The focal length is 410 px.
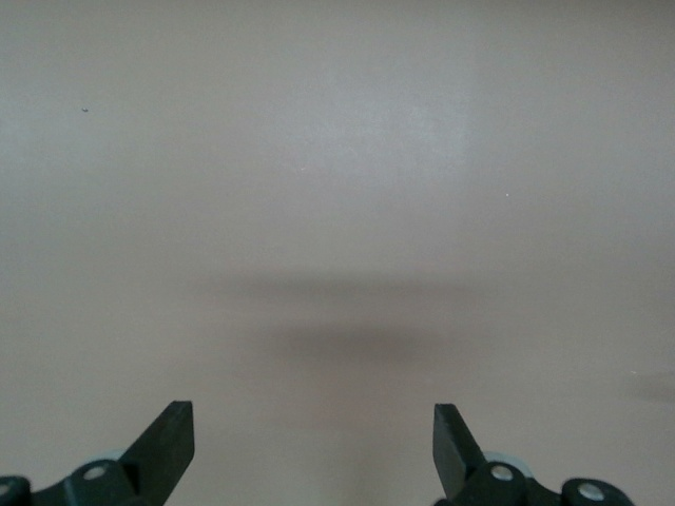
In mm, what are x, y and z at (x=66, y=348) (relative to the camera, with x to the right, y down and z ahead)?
(-409, 136, 605)

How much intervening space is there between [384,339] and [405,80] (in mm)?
346

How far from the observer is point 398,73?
518mm

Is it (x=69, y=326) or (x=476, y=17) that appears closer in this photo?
(x=476, y=17)

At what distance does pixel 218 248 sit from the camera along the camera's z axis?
56.8 centimetres

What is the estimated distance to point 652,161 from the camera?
516 millimetres

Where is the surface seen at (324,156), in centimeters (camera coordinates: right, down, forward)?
(-2.2, -13.3, 54.0)

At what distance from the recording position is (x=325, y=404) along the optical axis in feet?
1.951

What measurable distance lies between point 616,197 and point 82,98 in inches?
28.31

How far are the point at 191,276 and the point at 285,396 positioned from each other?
0.220 metres

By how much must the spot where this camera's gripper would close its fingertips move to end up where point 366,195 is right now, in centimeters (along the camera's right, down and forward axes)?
(4.4, -14.5, 38.0)

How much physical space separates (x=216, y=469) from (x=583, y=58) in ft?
2.506

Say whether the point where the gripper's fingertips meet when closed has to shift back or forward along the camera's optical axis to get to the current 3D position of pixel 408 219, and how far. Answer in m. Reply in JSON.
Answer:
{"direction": "forward", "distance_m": 0.382}

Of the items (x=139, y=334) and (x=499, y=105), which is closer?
(x=499, y=105)

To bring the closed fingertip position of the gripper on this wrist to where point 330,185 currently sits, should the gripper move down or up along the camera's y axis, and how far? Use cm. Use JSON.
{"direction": "up", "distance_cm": 15.9}

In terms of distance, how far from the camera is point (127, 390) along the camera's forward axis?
0.609 m

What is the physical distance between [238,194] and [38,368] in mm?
412

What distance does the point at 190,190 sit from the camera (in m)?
0.557

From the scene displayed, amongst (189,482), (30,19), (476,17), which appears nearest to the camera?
(476,17)

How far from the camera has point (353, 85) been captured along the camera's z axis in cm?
52.3

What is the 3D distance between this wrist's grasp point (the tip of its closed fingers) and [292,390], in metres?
0.454

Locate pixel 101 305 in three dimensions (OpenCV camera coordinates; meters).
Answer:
(-0.348, 0.069, 0.591)

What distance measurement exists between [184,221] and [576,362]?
57.8 cm

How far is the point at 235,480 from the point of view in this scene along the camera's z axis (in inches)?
24.52

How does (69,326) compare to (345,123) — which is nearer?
(345,123)

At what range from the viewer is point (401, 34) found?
0.510 m

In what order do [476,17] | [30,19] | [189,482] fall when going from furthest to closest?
[189,482] > [30,19] > [476,17]
